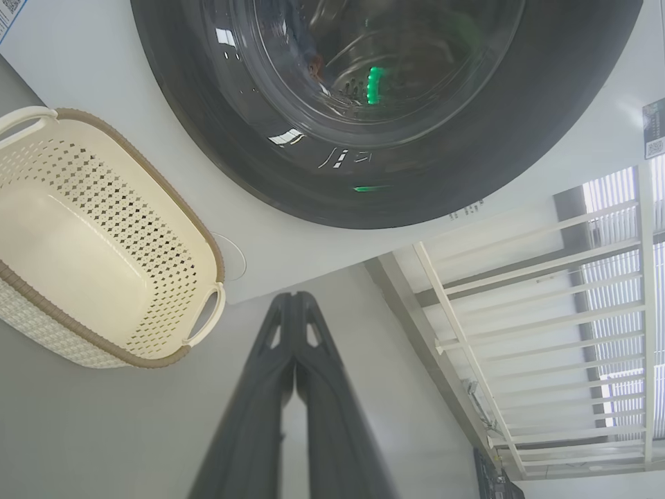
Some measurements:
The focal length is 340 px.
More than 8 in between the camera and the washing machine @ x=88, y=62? Yes.
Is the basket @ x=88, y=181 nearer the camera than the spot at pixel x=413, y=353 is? Yes.
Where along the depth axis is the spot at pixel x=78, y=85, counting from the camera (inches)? Estimated at 15.6 in.
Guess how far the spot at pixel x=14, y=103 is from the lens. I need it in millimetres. That's 408 mm.
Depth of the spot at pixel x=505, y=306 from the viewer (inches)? Close to 66.5 in.
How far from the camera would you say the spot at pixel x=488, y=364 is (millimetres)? I'd say 1934 mm.
